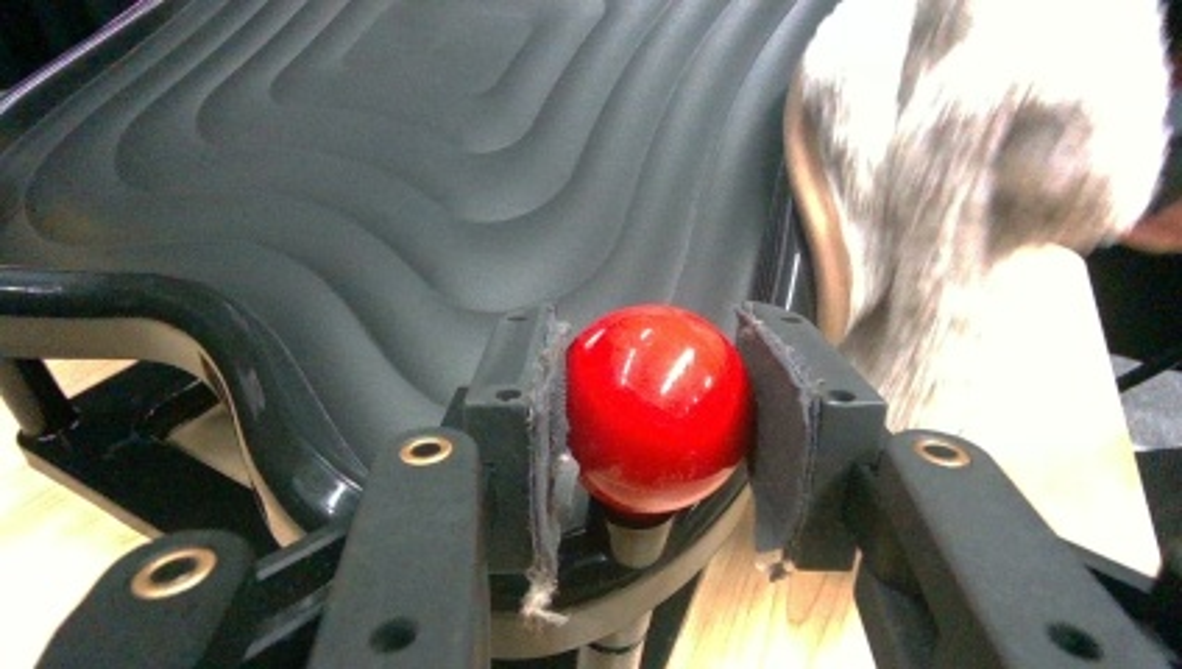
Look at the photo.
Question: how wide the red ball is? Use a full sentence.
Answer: The width across the red ball works out to 28 mm.

